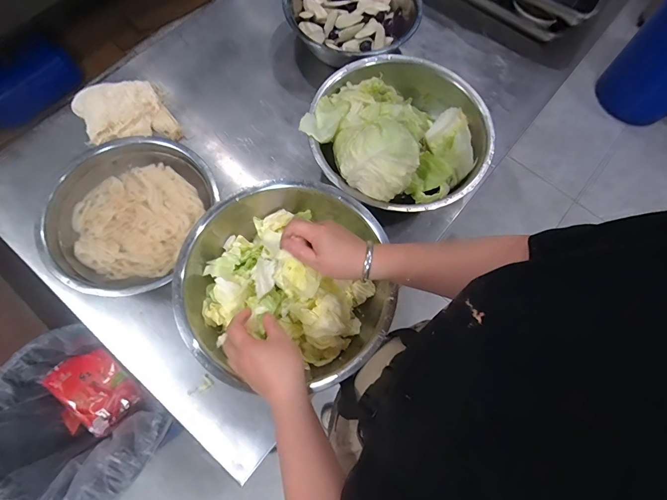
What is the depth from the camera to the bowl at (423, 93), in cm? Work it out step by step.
Edges: (309, 139), (495, 139)
Real span across the view ~ 35.0 cm
Apparent span = 495 - 309 = 186 px
Focal length ~ 340 px
Distance = focal length * real span / apparent span = 340 * 35.0 / 186 = 64.0 cm
